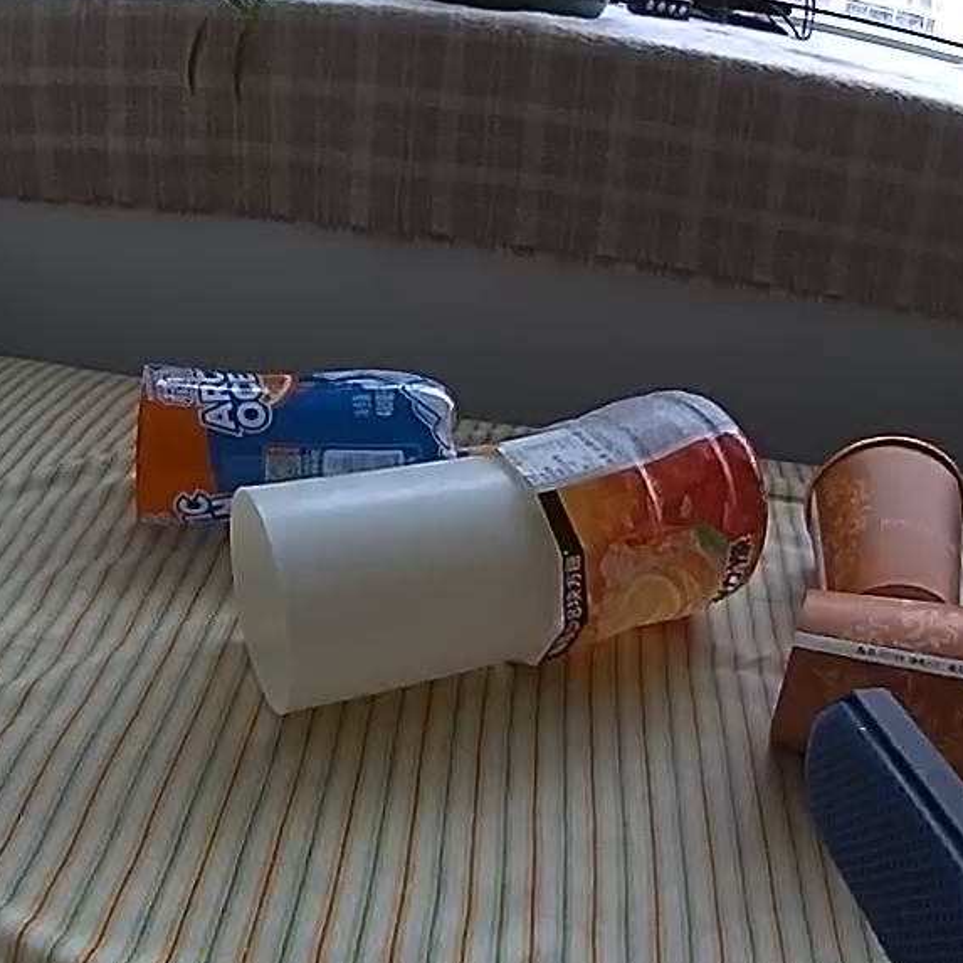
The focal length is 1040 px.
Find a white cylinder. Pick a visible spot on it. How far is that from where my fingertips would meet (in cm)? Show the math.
Where the fingertips would meet: pixel (367, 672), depth ~ 13.1 cm
White cylinder: pixel (370, 582), depth ~ 30.1 cm
Ahead = object depth - fingertip depth = 30.1 - 13.1 = 17.0 cm
Right of the fingertips ~ 0.1 cm
Down from the fingertips ~ 1.8 cm
Straight-line distance = sqrt(ahead**2 + right**2 + down**2) = sqrt(17.0**2 + 0.1**2 + 1.8**2) = 17.1 cm
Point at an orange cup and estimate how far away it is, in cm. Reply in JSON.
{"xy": [884, 506], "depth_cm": 35.8}
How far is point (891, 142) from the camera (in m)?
0.54
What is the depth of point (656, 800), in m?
0.30
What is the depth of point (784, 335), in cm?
58.8
